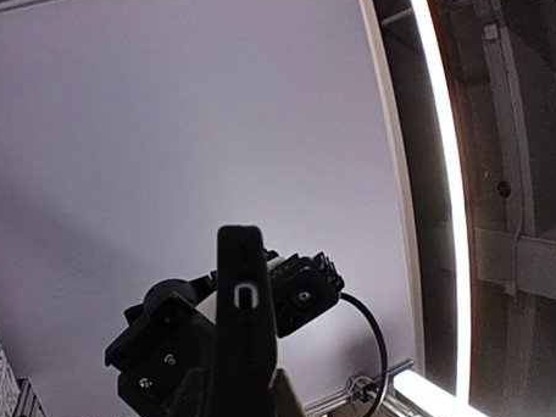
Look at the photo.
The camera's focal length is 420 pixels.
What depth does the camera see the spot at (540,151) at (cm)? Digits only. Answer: 214.5
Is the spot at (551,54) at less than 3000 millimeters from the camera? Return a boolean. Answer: true
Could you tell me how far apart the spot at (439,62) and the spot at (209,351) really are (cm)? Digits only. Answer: 215.4
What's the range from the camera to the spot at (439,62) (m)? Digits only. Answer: 1.989
